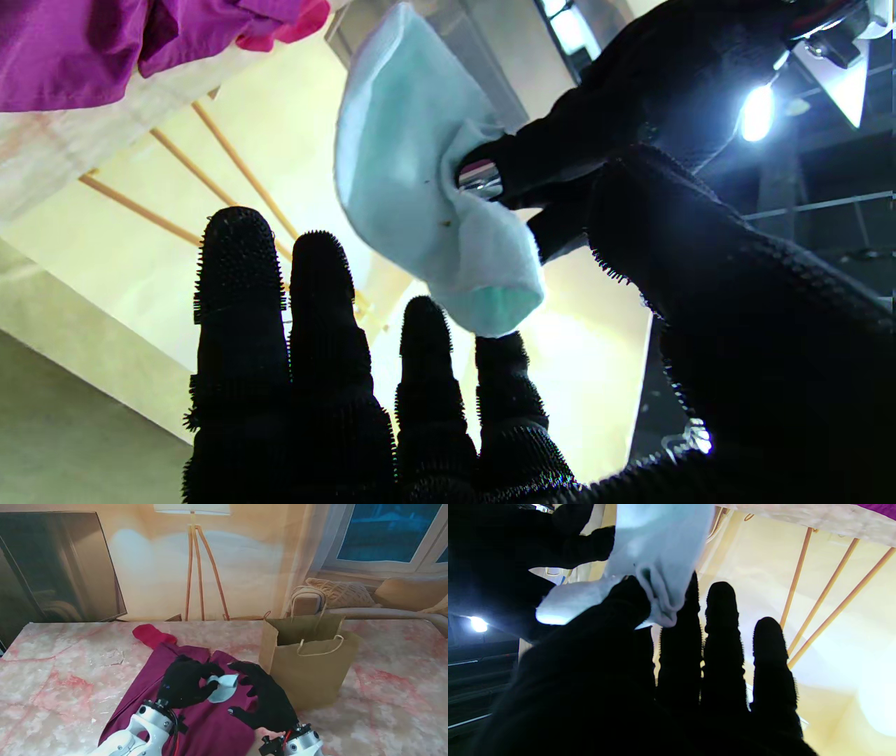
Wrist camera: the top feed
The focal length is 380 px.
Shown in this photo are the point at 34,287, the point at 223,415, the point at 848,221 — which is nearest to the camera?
the point at 223,415

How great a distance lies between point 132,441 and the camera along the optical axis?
0.365 ft

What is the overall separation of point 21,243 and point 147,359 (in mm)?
404

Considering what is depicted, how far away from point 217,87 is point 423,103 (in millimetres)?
551

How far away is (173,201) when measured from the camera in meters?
0.513

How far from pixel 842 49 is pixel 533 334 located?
75.1 cm

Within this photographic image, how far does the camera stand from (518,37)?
908 mm

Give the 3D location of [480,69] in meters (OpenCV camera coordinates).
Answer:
(0.086, -0.414, 0.845)

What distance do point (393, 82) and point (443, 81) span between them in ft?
0.065

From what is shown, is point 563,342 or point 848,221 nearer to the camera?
point 563,342

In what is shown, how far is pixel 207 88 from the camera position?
0.491 m

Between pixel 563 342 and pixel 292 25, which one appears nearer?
pixel 292 25

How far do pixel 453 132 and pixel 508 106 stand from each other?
831mm

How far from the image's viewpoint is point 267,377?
0.274ft

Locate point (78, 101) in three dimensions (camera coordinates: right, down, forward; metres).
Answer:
(-0.259, -0.111, 0.269)

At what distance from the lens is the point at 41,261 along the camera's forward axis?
0.424 m

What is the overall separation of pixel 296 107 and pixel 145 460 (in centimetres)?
60.6

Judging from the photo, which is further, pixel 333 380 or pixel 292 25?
pixel 292 25

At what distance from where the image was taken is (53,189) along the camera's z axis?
1.316 ft

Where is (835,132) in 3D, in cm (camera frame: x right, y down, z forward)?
(305.8, -96.6, 291.6)

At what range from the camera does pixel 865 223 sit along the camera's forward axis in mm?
2465

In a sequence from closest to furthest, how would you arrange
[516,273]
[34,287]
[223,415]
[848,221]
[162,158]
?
[223,415]
[516,273]
[34,287]
[162,158]
[848,221]

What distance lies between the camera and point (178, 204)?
1.691 ft
